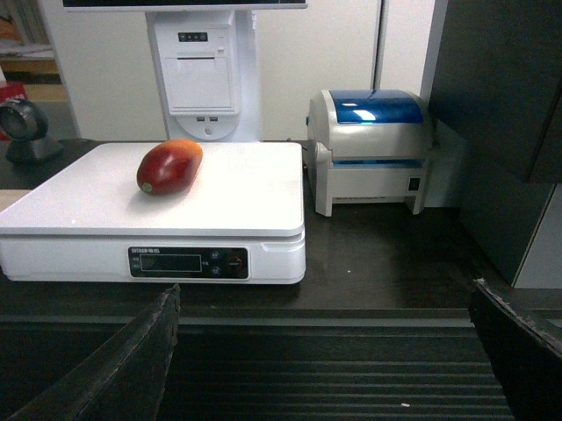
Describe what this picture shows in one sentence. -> A red and orange mango rests on a white weighing scale, with a white machine with a blue curved top to its right and dark gripper fingers at the lower edges.
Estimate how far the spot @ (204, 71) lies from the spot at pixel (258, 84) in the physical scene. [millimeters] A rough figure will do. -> 105 millimetres
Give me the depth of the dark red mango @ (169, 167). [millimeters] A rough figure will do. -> 408 millimetres
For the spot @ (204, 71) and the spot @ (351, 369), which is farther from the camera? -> the spot @ (204, 71)
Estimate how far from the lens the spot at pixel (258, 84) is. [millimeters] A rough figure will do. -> 654 millimetres
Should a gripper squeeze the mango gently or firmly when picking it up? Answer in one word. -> Gently
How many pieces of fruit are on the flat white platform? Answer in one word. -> One
